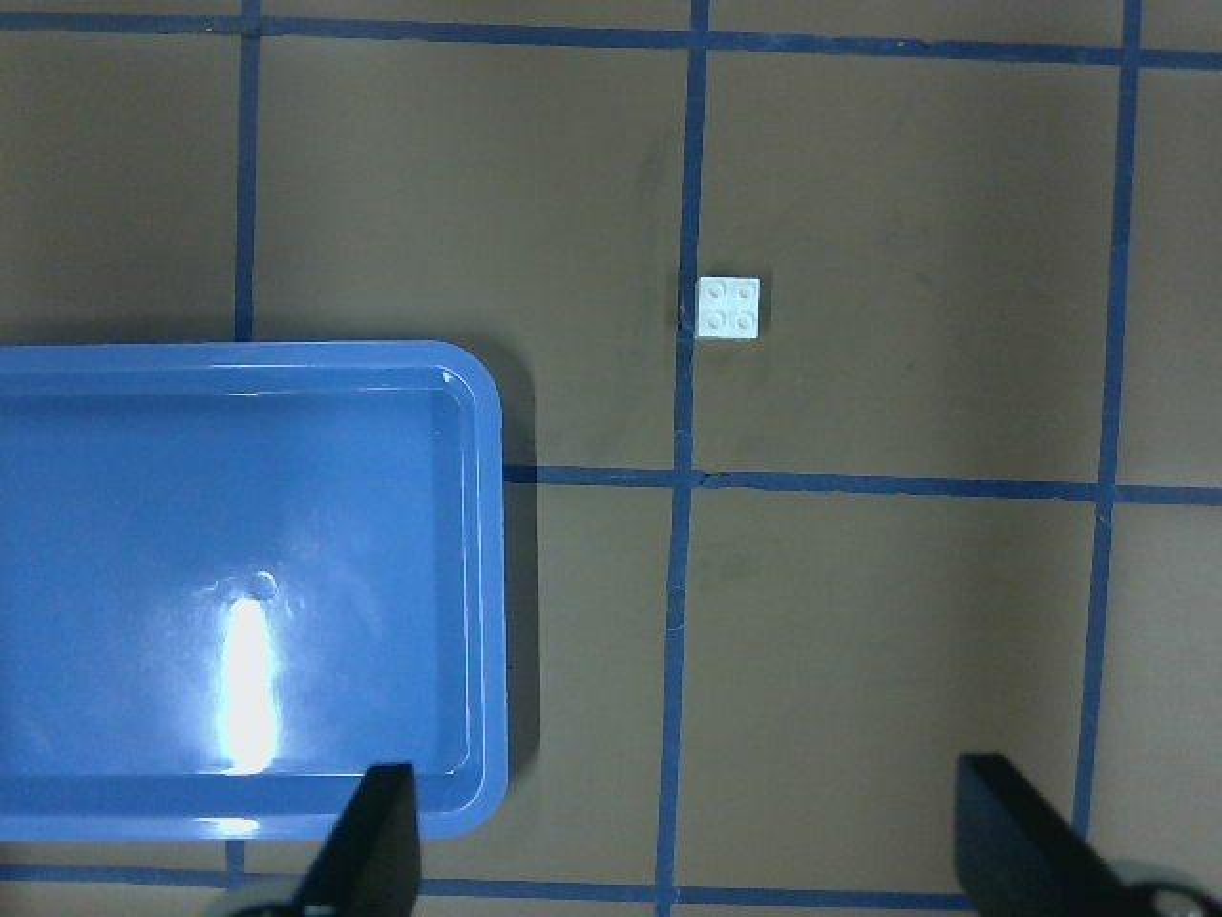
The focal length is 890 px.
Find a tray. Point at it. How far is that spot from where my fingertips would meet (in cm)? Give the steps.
Where the fingertips would meet: at (680, 778), depth ≈ 16.0 cm
Tray: at (231, 575), depth ≈ 50.0 cm
Forward = object depth − fingertip depth = 50.0 − 16.0 = 34.0 cm
Right of the fingertips ≈ -22.7 cm
Down from the fingertips ≈ 0.8 cm
Straight-line distance = √(forward² + right² + down²) = √(34.0² + (-22.7)² + 0.8²) = 40.9 cm
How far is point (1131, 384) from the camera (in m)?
0.498
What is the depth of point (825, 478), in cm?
50.0
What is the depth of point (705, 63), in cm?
48.7
